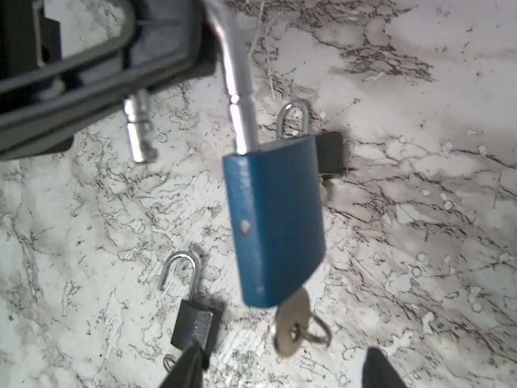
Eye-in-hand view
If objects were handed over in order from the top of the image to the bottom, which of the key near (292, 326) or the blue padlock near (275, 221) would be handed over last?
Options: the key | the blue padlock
the key
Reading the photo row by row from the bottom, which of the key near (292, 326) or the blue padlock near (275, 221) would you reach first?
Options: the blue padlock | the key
the key
